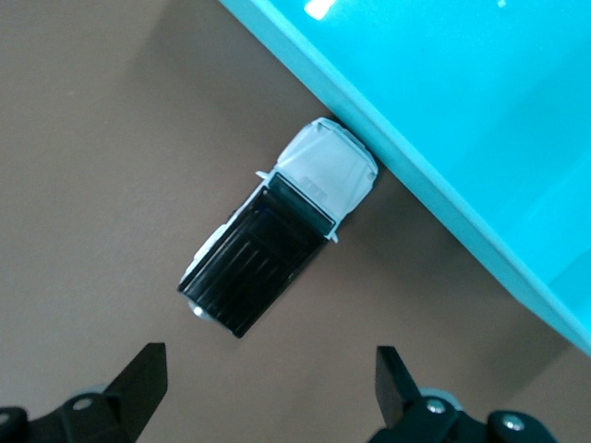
How far from the tips of my gripper is the jeep at 271,240?
0.054 m.
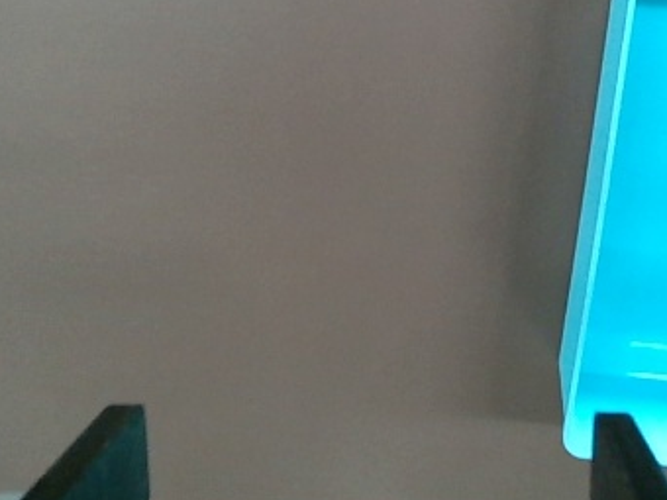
How far from the tips of my gripper is the bin at 597,202?
0.345 m.
